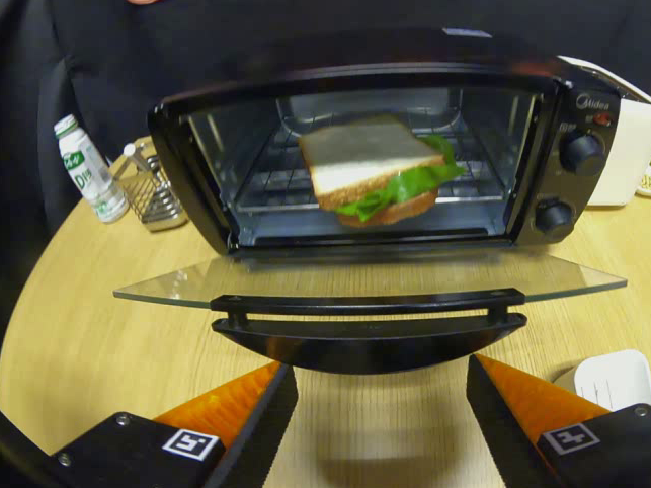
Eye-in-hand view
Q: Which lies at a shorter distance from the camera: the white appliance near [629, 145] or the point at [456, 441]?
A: The point at [456, 441] is nearer.
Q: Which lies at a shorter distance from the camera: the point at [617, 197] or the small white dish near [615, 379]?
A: The small white dish near [615, 379] is nearer.
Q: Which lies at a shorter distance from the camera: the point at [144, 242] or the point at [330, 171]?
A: The point at [330, 171] is nearer.
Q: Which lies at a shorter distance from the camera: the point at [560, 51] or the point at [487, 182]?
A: The point at [487, 182] is nearer.
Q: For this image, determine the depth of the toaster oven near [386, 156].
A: 233 millimetres.
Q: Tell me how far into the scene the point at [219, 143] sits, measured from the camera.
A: It's 245 millimetres away.
